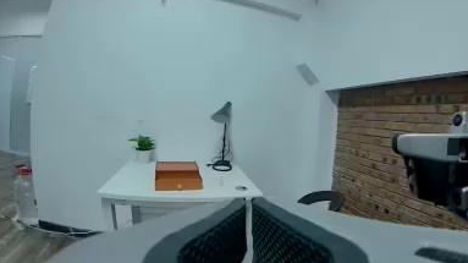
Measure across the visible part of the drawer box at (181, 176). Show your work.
Real size ≈ 25.7 cm
Opposite edges: (155, 176), (201, 176)
Apparent size = 201 − 155 = 46 px
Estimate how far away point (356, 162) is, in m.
1.351
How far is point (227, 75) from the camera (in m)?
1.495
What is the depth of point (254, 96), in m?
1.562
